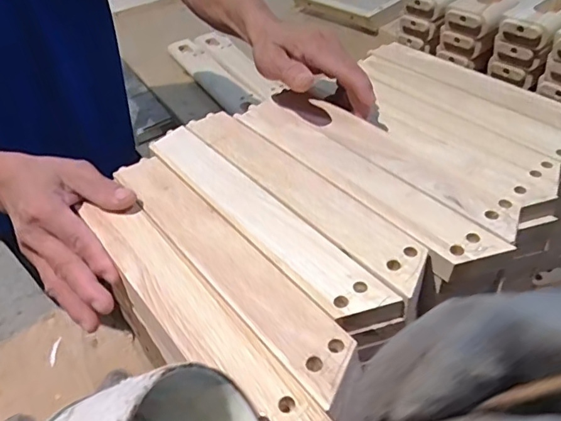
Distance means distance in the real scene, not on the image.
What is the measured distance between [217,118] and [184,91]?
0.693 metres

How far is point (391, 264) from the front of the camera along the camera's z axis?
0.342m

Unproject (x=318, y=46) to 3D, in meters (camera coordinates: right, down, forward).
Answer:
(0.036, -0.156, 0.463)

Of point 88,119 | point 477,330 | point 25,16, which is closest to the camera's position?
point 477,330

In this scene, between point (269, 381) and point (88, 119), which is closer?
point (269, 381)

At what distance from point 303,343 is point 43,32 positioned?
26.49 inches

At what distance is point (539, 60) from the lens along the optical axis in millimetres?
594

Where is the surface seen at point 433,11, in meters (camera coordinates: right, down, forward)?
(0.211, -0.273, 0.669)

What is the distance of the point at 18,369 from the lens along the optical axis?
2.142 ft

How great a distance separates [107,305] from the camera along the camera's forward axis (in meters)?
0.370

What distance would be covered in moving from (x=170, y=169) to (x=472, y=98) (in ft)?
1.082

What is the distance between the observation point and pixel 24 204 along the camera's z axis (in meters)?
0.397

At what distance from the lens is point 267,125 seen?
49.1 cm

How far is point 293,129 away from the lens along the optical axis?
48.1 centimetres

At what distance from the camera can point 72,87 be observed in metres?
0.801

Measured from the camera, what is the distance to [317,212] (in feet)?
1.278

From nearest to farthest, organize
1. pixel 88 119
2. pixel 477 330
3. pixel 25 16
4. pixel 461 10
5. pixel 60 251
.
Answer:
pixel 477 330 → pixel 60 251 → pixel 461 10 → pixel 25 16 → pixel 88 119

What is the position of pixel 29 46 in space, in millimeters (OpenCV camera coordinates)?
(-374, -245, 726)

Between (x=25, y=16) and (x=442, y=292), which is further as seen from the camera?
(x=25, y=16)

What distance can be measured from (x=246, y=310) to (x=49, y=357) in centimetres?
46.4

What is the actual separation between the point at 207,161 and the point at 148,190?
0.060 meters

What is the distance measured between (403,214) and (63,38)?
64.6 cm

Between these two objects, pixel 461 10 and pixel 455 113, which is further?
pixel 461 10
